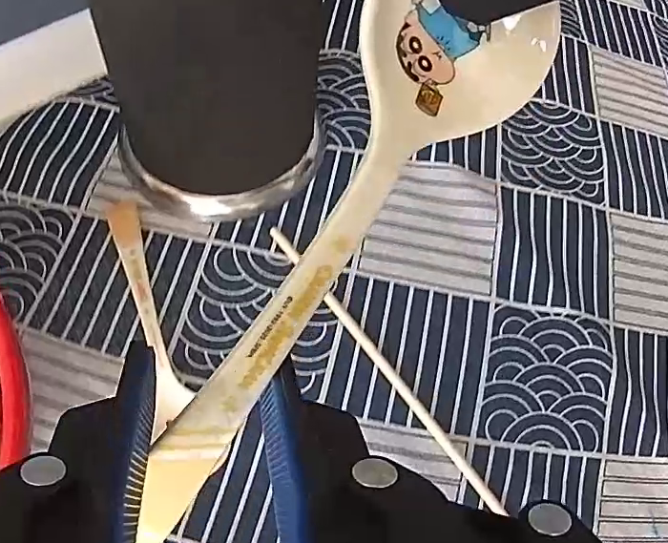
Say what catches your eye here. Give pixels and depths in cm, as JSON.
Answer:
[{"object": "black cup", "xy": [206, 52], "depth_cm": 21.0}, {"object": "cartoon spoon", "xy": [407, 128], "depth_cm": 11.5}]

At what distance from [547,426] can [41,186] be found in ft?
1.001

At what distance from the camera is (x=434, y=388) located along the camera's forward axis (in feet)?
0.923

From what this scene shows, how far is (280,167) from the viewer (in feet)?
0.994

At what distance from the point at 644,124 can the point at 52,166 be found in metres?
0.399

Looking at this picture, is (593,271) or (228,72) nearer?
(228,72)

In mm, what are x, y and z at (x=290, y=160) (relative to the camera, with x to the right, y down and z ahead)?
(-22, -58, 305)

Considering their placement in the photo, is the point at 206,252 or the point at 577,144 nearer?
the point at 206,252

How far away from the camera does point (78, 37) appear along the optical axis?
357 mm

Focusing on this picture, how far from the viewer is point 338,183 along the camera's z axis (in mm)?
325

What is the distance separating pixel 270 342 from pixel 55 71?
326mm

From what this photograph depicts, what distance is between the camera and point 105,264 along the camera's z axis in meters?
0.290

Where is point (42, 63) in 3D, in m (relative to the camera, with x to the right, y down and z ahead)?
(-0.196, -0.142, 0.347)

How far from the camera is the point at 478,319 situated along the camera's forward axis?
29.9 cm

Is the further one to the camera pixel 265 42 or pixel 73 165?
pixel 73 165

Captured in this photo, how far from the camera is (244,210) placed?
30.8cm

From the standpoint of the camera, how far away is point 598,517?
259 millimetres

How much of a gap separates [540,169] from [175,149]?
218mm
